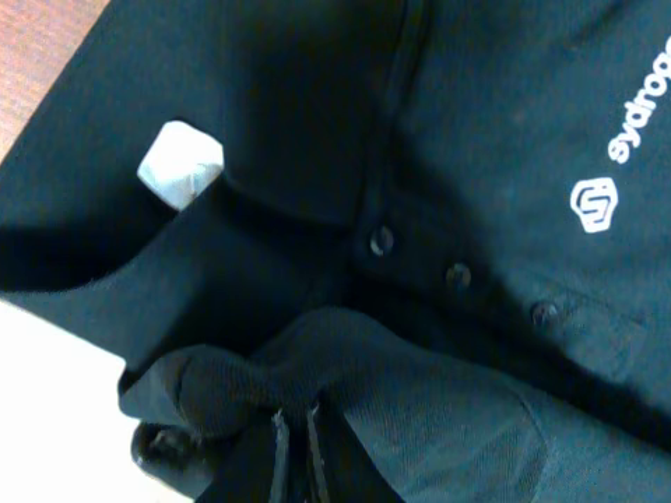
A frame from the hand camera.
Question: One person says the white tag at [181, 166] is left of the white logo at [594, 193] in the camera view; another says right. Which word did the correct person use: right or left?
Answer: left

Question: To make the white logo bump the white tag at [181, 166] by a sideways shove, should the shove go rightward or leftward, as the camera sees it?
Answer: leftward

